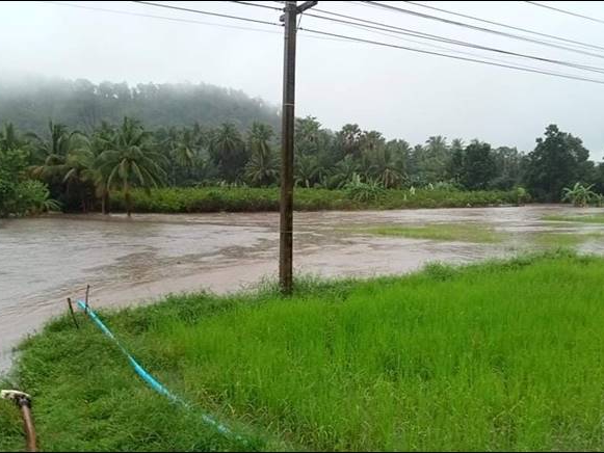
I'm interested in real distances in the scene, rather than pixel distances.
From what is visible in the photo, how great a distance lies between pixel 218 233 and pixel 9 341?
44.6 ft

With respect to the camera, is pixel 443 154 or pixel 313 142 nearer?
pixel 313 142

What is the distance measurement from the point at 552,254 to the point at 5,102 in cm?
967

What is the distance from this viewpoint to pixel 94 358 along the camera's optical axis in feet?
13.6

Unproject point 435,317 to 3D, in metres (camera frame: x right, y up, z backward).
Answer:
(1.29, -0.88, -4.77)

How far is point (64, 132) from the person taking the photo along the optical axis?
5.14m

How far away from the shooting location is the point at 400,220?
2551 cm

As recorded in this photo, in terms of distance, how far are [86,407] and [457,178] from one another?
3086cm

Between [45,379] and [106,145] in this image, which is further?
[106,145]

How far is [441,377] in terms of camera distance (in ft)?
10.8

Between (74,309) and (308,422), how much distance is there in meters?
4.52

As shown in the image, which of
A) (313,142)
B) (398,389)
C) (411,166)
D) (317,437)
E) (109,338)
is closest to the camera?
(317,437)

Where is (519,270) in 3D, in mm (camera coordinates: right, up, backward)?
(3496, -711, -7865)

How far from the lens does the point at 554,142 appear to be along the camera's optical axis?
6482 mm

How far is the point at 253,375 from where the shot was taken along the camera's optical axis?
3.42 m

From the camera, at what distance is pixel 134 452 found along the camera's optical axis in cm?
240

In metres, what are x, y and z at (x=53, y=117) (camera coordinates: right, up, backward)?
(-1.88, 0.82, -3.82)

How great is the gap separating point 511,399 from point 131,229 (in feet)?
60.4

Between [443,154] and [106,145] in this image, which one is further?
[443,154]

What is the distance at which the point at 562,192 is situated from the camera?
7478 millimetres

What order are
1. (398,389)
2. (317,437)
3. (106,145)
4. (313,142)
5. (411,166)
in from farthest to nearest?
(411,166) → (313,142) → (106,145) → (398,389) → (317,437)

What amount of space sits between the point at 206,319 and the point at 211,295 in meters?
1.29

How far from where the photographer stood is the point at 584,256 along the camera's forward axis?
672 centimetres
